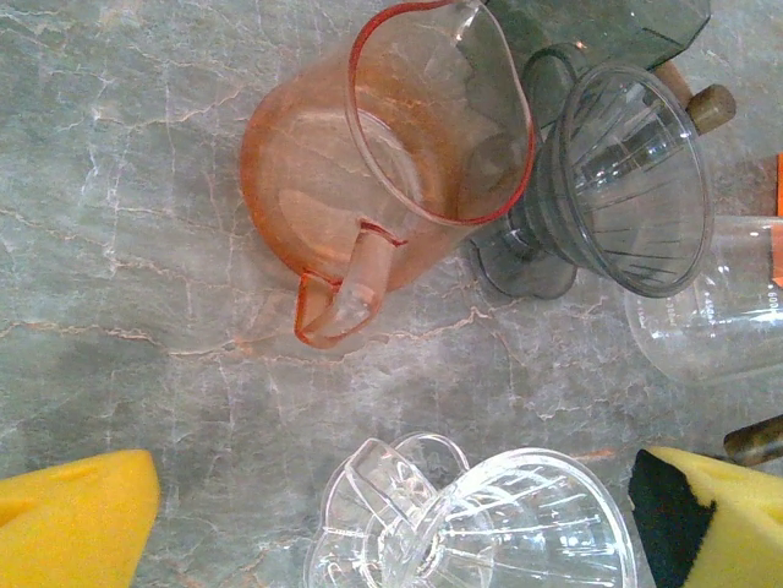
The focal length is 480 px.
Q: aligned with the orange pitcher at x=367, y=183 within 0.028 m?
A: Nope.
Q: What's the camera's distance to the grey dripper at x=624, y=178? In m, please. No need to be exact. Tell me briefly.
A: Maybe 0.25 m.
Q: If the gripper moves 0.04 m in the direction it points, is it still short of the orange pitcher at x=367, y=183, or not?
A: Yep.
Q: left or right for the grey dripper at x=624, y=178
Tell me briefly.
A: From what I can see, right.
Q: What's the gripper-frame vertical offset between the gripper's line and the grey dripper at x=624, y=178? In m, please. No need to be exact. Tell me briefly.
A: Looks like 0.02 m up.
